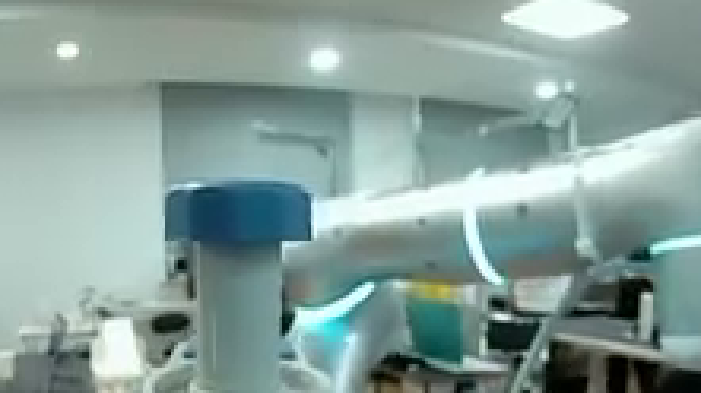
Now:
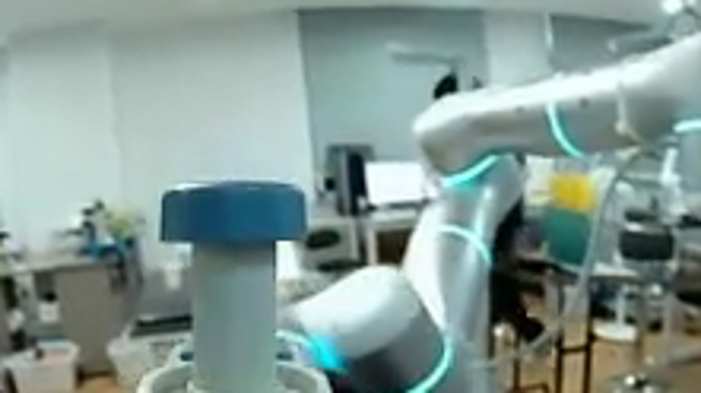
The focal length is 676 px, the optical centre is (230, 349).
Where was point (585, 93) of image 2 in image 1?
[525, 195]
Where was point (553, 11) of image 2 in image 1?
[424, 94]
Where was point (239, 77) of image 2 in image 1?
[96, 150]
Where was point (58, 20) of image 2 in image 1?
out of view
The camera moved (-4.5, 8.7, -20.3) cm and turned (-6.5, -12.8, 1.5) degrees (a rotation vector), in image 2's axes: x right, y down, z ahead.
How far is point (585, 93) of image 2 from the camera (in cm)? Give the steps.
Match in image 1: (525, 195)
Lens distortion: too large to triangulate
Depth ≈ 61.5 cm
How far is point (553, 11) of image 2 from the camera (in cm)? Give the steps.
Match in image 1: (424, 94)
Lens distortion: too large to triangulate
Depth ≈ 504.8 cm
